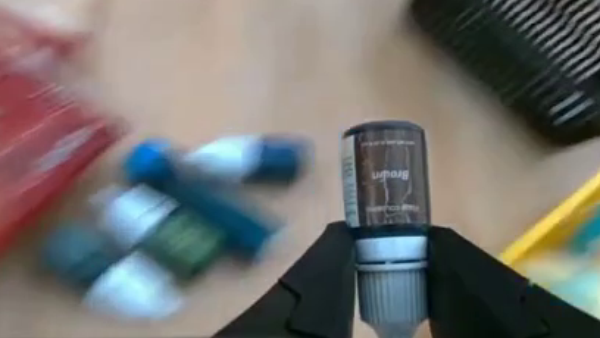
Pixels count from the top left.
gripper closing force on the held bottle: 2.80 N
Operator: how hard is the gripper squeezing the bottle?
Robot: The gripper is closing on the bottle with 2.80 N.
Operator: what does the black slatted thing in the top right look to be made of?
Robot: probably plastic
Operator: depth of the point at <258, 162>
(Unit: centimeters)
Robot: about 20.5 centimetres
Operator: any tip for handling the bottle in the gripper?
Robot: grip gently, keep cap closed
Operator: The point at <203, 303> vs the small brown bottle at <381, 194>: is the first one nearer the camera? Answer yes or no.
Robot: no
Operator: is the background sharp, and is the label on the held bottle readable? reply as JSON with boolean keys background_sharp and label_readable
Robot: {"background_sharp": false, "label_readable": true}
